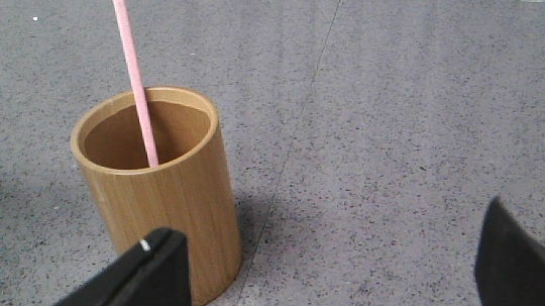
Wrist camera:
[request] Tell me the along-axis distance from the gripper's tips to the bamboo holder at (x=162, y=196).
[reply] 6 in more.
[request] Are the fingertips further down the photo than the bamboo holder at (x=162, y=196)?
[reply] Yes.
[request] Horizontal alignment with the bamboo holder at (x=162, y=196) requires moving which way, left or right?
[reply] Left.
